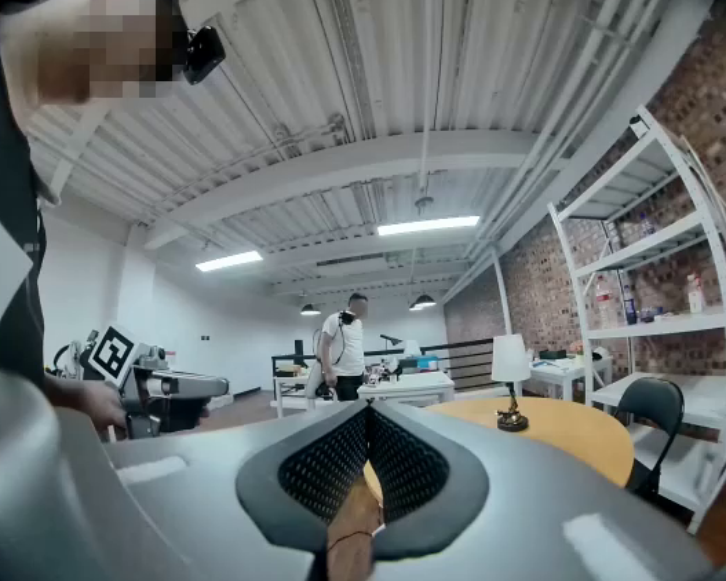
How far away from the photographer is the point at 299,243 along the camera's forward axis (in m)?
3.684

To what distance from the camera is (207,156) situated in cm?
163.2

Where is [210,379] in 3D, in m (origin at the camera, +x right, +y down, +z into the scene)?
(-0.205, 0.117, 0.231)

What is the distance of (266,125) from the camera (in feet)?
4.902

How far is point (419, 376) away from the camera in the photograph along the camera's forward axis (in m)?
1.931

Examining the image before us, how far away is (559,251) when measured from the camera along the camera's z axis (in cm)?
178.6

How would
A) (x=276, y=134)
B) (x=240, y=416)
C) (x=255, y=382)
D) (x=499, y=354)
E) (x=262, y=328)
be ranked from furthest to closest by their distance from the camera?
(x=262, y=328), (x=255, y=382), (x=240, y=416), (x=276, y=134), (x=499, y=354)

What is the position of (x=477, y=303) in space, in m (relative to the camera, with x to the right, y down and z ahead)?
(2.735, 0.304, 4.578)

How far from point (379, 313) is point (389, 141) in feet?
15.883

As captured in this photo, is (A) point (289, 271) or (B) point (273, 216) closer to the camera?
(B) point (273, 216)

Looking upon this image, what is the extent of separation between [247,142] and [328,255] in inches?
90.25

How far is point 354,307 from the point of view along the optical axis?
196.4 cm

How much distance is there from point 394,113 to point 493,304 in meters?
3.703

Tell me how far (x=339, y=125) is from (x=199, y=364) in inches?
177.70

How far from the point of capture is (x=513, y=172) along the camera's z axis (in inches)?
81.22

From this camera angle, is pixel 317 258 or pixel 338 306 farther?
pixel 338 306

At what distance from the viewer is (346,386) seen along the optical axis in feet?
5.894

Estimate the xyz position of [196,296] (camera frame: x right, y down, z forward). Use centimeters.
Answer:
(-333.7, 10.6, 357.4)

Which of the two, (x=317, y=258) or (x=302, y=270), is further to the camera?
(x=302, y=270)

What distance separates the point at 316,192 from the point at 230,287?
3439 mm

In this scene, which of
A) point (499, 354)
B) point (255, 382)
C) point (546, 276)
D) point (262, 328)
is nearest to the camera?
point (499, 354)

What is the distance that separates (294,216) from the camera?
292.6 centimetres

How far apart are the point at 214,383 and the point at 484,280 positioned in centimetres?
476.7
